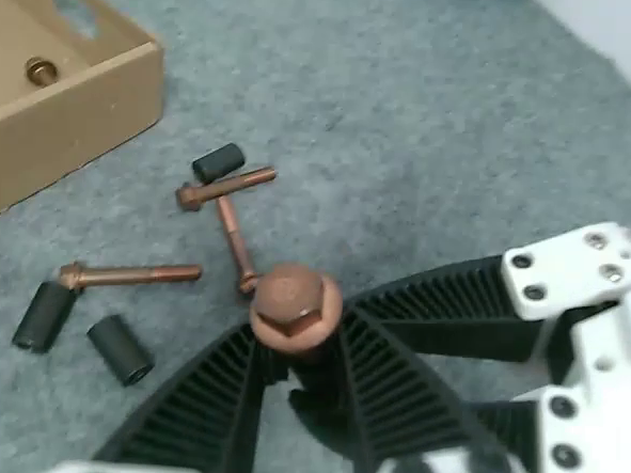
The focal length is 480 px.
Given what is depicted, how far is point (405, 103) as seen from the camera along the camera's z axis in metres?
0.45

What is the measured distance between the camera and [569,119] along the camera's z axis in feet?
1.66

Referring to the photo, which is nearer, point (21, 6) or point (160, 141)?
point (160, 141)

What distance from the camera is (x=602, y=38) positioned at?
60.2cm

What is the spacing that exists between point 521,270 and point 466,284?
0.054 ft

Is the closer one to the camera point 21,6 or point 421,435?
point 421,435

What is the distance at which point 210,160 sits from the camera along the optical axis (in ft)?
1.08

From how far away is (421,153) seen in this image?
41.4 centimetres

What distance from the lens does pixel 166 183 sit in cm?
32.8

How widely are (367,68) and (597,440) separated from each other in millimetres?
412

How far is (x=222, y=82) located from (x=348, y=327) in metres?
0.33

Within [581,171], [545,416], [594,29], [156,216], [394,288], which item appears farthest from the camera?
[594,29]

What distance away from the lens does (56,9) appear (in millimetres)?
358

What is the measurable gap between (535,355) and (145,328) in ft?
0.69

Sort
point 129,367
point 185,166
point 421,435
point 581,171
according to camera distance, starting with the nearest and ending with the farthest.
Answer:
point 421,435
point 129,367
point 185,166
point 581,171

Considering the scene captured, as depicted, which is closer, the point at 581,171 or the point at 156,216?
the point at 156,216

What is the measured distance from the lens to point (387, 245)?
1.153 ft

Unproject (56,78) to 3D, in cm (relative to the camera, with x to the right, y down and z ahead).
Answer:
(-17.9, -10.9, 33.8)

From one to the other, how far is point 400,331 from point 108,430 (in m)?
0.18

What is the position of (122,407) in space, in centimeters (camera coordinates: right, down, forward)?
(-9.9, 8.7, 24.9)

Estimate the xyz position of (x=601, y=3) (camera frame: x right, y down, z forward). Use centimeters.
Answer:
(35.2, -28.6, 58.6)

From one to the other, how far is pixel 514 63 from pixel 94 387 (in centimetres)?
51.7

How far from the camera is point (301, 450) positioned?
10.29 inches
